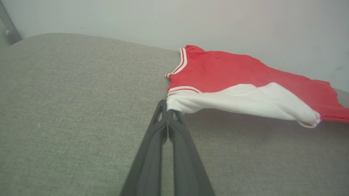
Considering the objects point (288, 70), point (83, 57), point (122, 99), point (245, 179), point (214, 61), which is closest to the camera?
point (245, 179)

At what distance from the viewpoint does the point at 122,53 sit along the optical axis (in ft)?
0.970

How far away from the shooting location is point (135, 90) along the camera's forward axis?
214mm

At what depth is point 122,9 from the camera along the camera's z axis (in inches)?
17.67

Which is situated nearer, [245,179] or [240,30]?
[245,179]

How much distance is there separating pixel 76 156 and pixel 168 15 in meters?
0.468

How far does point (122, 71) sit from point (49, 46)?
0.582ft

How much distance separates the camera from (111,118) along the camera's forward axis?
173 mm

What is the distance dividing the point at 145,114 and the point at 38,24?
64.7 cm

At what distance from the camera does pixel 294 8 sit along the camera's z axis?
423 millimetres

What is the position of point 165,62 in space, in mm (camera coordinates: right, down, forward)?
(-19, -70, 300)

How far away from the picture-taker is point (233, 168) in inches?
6.25

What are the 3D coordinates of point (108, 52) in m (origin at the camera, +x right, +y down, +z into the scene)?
(-0.140, -0.089, 0.288)

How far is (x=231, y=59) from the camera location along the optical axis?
14.48 inches

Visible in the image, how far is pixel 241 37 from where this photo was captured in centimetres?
49.8

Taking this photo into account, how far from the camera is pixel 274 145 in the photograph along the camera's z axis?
7.56 inches

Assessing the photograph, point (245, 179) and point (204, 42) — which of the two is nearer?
point (245, 179)

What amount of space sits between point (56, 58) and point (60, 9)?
0.364 m

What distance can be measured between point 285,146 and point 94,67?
336 millimetres

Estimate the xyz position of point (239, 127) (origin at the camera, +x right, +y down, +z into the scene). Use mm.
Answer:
(99, 51, 203)

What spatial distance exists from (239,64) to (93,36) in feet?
1.277

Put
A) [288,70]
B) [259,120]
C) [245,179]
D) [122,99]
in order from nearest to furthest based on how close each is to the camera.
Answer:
[245,179] → [122,99] → [259,120] → [288,70]

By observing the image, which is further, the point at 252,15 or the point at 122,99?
the point at 252,15
